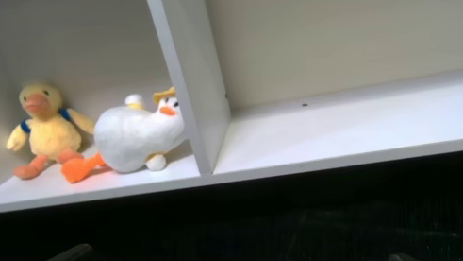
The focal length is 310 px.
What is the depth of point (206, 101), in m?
0.337
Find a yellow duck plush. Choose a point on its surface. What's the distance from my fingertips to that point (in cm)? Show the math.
Where the fingertips would meet: pixel (245, 253), depth: about 9.9 cm
Yellow duck plush: pixel (52, 131), depth: about 42.5 cm
Ahead = object depth - fingertip depth = 42.5 - 9.9 = 32.6 cm
Right of the fingertips: about -26.6 cm
Down from the fingertips: about -6.7 cm
Straight-line distance = sqrt(ahead^2 + right^2 + down^2) = sqrt(32.6^2 + (-26.6)^2 + (-6.7)^2) = 42.6 cm
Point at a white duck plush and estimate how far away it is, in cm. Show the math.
Pixel: (138, 134)
Opposite edges: (115, 108), (127, 171)
Size in pixels = sqrt((127 - 115)^2 + (171 - 108)^2) = 64 px
Real size: about 7.2 cm
Depth = focal length * real size / size in pixels = 310 * 7.2 / 64 = 34.9 cm
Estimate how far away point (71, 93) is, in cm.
45.7
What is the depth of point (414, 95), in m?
0.393
